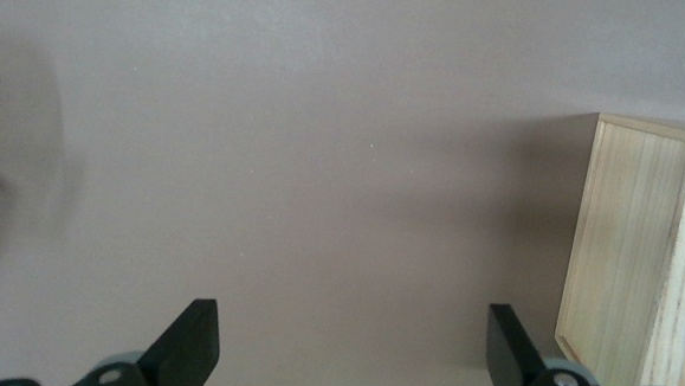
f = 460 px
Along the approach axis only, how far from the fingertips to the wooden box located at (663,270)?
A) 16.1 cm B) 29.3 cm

B) 29.3 cm

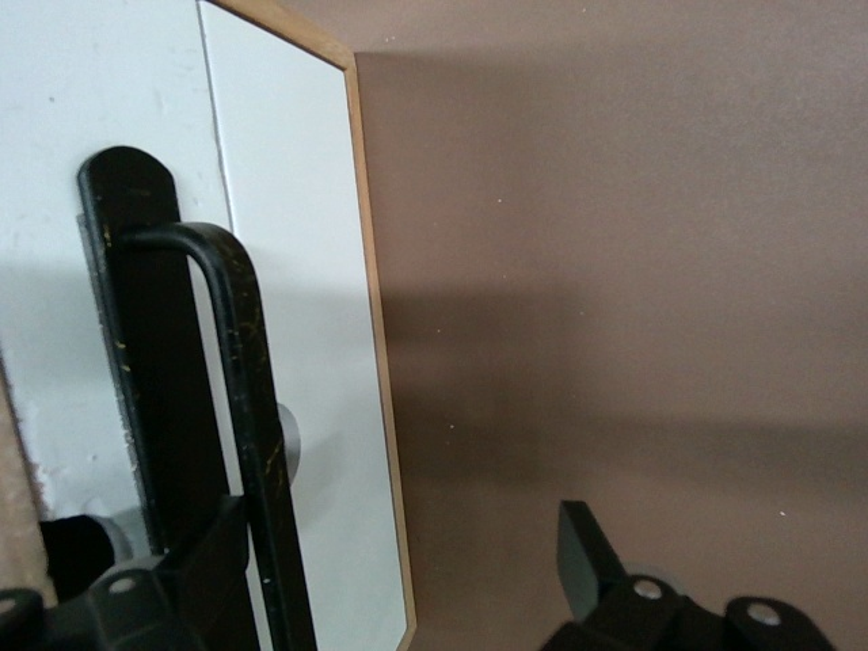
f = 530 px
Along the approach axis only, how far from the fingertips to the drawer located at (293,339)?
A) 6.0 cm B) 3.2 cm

A) 6.0 cm

